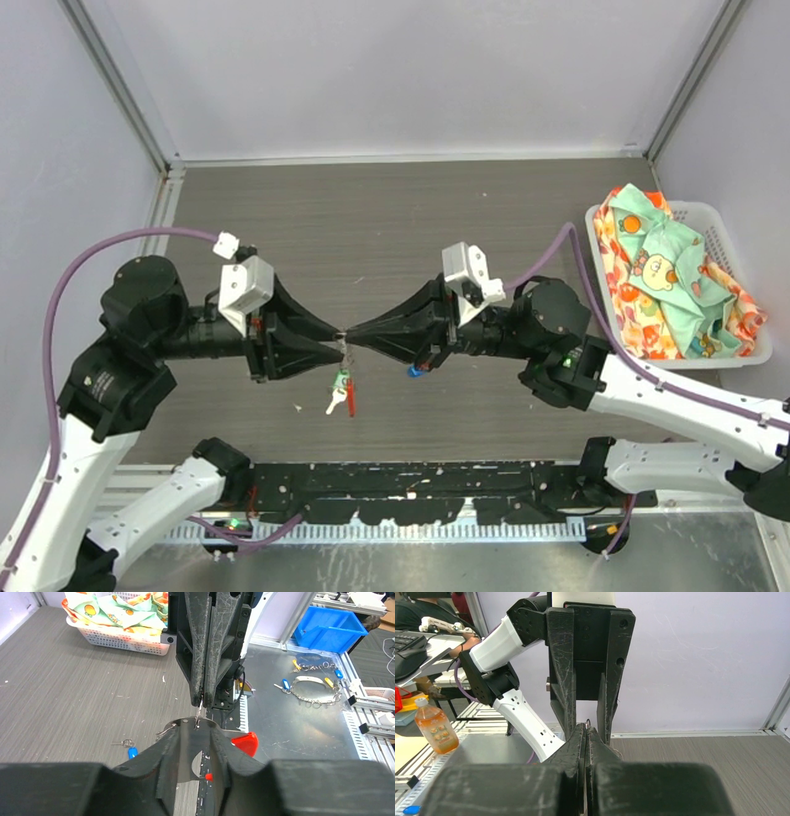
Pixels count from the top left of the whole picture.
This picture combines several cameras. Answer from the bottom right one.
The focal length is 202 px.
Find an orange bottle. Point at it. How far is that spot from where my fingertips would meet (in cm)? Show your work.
Where the fingertips would meet: at (585, 730), depth ≈ 14.9 cm
Orange bottle: at (437, 727), depth ≈ 64.3 cm
Ahead = object depth − fingertip depth = 64.3 − 14.9 = 49.4 cm
Right of the fingertips ≈ -48.9 cm
Down from the fingertips ≈ 5.0 cm
Straight-line distance = √(ahead² + right² + down²) = √(49.4² + (-48.9)² + 5.0²) = 69.7 cm
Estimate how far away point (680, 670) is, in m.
0.685
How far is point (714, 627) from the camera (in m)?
0.606
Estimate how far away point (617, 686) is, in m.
0.179
